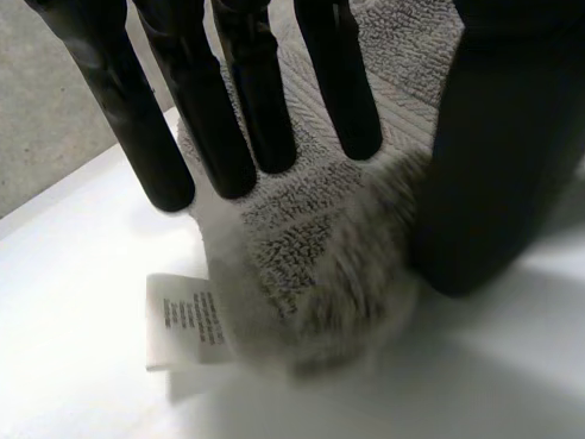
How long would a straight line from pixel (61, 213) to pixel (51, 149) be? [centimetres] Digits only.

20.9

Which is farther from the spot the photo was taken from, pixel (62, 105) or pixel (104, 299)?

pixel (62, 105)

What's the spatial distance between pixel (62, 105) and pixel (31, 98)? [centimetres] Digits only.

3.3

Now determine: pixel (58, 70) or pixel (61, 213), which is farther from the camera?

pixel (58, 70)

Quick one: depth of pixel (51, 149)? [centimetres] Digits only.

59.3

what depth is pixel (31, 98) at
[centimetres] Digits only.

57.4

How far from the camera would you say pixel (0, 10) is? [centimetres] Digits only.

54.5

